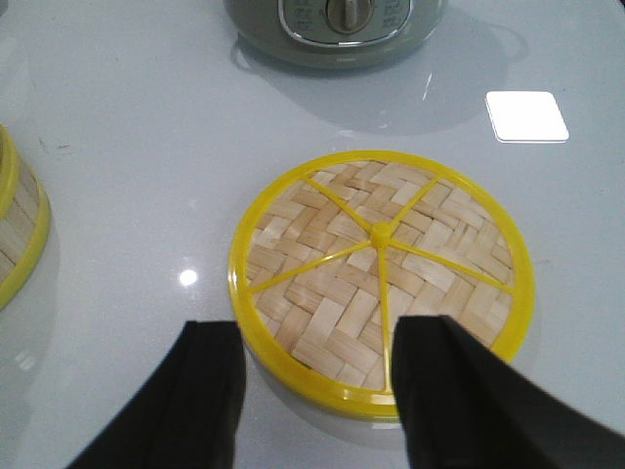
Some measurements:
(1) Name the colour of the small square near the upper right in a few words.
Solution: It is white.
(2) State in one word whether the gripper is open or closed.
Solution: Open
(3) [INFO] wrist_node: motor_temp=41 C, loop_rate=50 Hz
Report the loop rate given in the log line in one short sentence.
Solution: The loop rate is 50 Hz.
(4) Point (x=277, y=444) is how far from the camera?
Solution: 29.4 centimeters
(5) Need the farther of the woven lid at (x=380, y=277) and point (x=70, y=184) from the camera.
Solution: point (x=70, y=184)
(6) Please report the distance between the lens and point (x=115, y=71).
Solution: 51.5 centimeters
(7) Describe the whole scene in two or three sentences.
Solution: A round woven disc with a yellow rim and yellow spokes lies on a smooth grey surface, with part of another woven, yellow-edged object at the left. A rounded grey appliance with a dial is partly visible at the top, near a small white square. Two dark, blurry gripper fingers reach in from the bottom edge.
